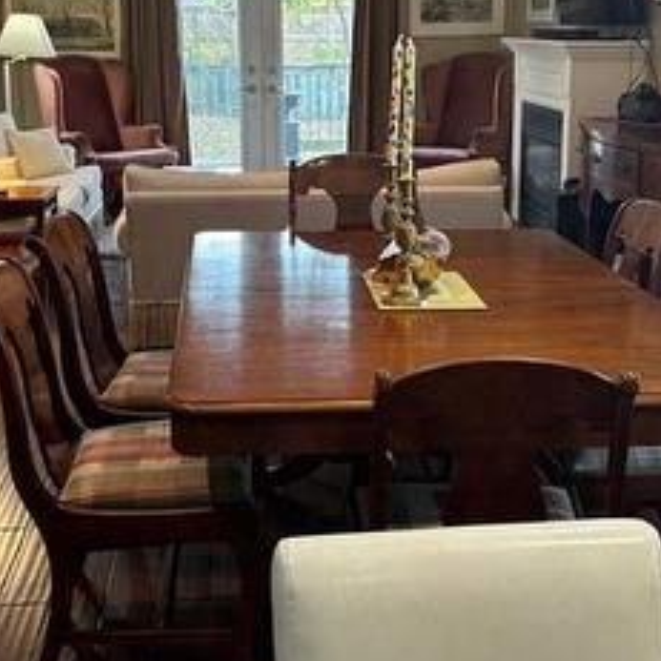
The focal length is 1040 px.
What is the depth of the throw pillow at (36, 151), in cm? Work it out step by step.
Opposite edges: (10, 153), (71, 153)
True size ≈ 34.3 cm
Apparent size = 71 - 10 = 61 px
Distance from the camera = focal length × true size / apparent size = 1040 × 34.3 / 61 = 584.8 cm
